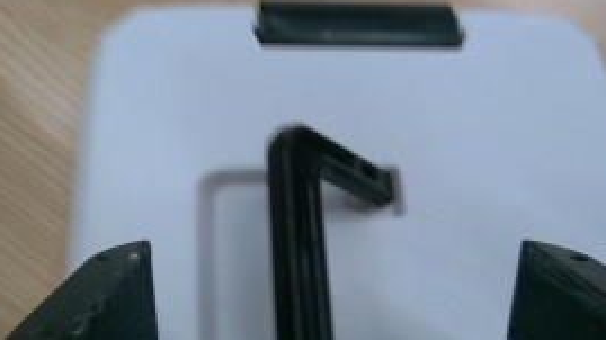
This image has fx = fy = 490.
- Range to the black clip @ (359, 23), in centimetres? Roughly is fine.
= 19
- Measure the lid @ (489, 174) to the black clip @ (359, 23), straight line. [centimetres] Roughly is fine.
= 7
